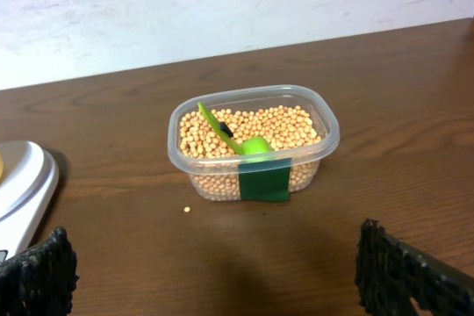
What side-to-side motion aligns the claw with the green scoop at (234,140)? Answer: It's 2.3cm to the right.
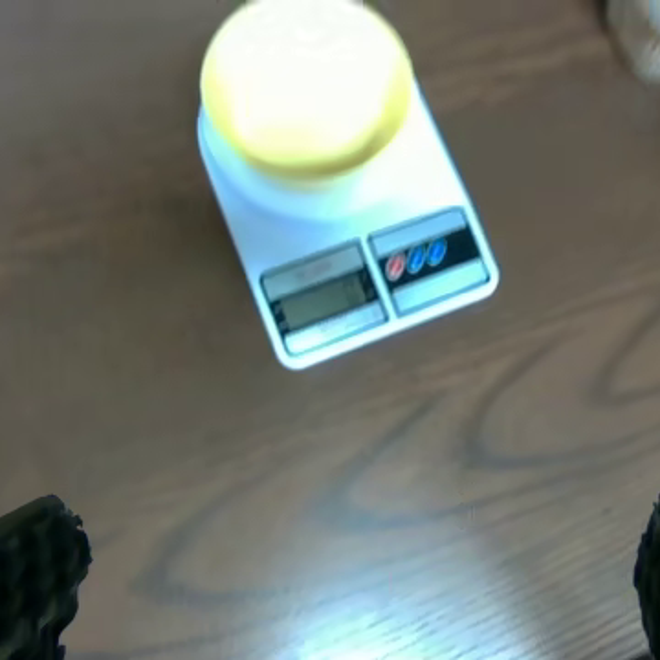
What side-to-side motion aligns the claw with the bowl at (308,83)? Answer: It's 3.7cm to the left.
